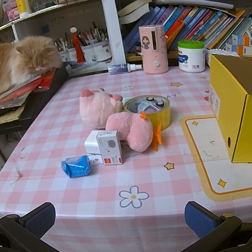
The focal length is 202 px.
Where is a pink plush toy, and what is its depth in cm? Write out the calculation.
Position in the image: (117, 120)
Edge pixels: (114, 113), (151, 142)
Size in pixels = sqrt((151 - 114)^2 + (142 - 113)^2) = 47 px
Real size ≈ 7.5 cm
Depth = focal length * real size / size in pixels = 202 * 7.5 / 47 = 32.2 cm
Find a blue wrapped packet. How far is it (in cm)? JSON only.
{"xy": [77, 166], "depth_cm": 31.1}
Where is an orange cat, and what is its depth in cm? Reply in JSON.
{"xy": [13, 64], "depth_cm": 56.7}
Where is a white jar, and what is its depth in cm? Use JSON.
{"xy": [191, 56], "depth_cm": 57.3}
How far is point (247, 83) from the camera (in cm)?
39.0
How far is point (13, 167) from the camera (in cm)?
37.2
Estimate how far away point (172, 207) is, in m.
0.254
